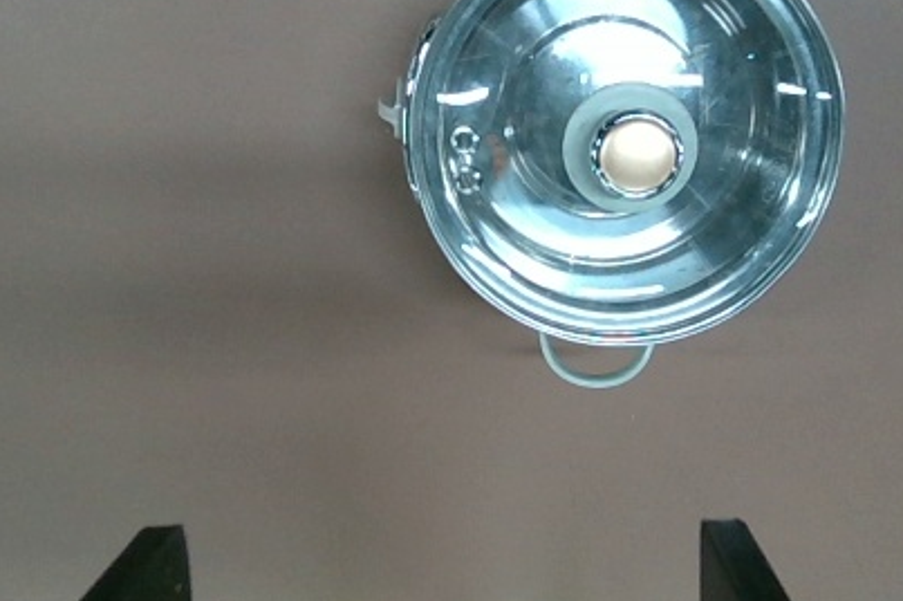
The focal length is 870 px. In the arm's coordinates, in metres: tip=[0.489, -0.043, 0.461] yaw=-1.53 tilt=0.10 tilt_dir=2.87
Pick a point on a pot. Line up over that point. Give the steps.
Pot: at (615, 117)
Spot straight below the gripper: (497, 194)
Gap right in the picture: about 0.062 m
Gap up in the picture: about 0.051 m
Picture right, in the arm's axes = (cos(yaw), sin(yaw)) = (cos(-1.53), sin(-1.53)) = (0.041, -0.999)
Picture up, in the arm's axes = (-sin(yaw), cos(yaw)) = (0.999, 0.041)
Move = gap right * picture right + gap up * picture up = 0.062 * (0.041, -0.999) + 0.051 * (0.999, 0.041) = (0.053, -0.060) m
Goal = tip + move = (0.489, -0.043) + (0.053, -0.060) = (0.542, -0.103) m
Length of the move = sqrt(0.053^2 + (-0.060)^2) = 0.080 m
Lined up to begin with (within 0.02 m)? 0.080 >= 0.02, so no
